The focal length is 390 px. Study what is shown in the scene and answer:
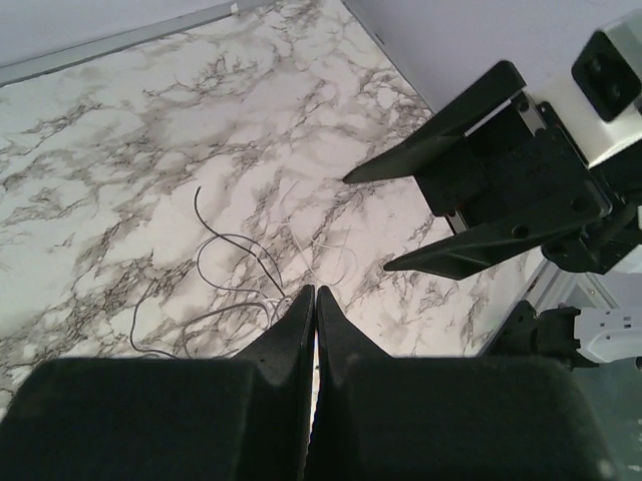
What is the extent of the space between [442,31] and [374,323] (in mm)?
592

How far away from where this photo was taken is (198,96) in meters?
0.594

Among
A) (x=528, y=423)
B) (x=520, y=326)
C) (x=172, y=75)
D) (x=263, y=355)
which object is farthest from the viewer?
(x=520, y=326)

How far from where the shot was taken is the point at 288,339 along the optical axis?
0.092 m

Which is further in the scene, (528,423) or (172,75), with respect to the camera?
(172,75)

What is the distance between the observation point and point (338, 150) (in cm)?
66.8

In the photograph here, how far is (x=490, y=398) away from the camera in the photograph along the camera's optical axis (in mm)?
32

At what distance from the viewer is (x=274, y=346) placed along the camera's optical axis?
8.6 centimetres

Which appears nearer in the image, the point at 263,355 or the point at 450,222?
the point at 263,355

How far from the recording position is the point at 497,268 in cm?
72.7

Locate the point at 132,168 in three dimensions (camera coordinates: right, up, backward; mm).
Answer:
(-250, 97, -521)

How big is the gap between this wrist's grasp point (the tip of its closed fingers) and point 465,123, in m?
0.169

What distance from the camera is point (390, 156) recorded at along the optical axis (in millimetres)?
254

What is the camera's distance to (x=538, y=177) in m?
0.246

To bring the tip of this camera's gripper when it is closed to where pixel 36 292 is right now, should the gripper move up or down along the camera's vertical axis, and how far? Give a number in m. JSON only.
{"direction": "down", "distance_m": 0.038}

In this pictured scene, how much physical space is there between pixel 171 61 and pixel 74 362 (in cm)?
66.4

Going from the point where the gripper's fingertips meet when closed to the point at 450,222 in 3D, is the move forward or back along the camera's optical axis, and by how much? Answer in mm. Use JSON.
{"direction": "forward", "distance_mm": 145}

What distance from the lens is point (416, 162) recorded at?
28.0 centimetres

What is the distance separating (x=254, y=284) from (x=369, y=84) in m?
0.458

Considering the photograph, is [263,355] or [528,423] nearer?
[528,423]

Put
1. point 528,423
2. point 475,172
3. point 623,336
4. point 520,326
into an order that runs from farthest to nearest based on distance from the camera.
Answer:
point 520,326, point 623,336, point 475,172, point 528,423

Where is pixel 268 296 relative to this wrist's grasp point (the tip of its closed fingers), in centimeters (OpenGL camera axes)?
(-6.5, -5.6, -38.8)

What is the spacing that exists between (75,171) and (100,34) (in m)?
0.232

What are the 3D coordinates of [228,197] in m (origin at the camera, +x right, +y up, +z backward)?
(-0.132, 0.063, -0.561)

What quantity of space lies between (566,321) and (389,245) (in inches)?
10.82

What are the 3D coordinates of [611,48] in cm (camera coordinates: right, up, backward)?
(14.9, 9.9, -20.0)

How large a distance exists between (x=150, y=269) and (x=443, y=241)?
0.381m
